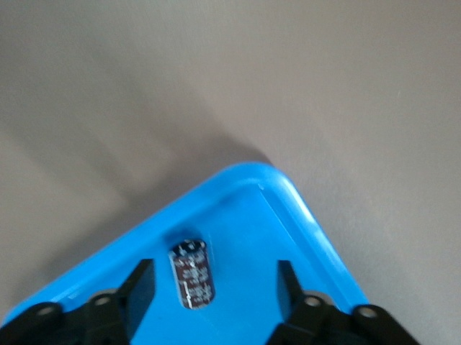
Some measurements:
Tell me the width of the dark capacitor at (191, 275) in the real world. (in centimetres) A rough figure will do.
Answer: around 3 centimetres
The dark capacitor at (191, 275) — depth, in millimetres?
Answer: around 207 millimetres
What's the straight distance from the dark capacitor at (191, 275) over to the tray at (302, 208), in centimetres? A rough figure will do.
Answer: around 10 centimetres
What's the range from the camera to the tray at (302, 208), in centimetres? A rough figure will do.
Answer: around 19 centimetres
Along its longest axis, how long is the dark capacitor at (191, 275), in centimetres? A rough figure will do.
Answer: around 5 centimetres
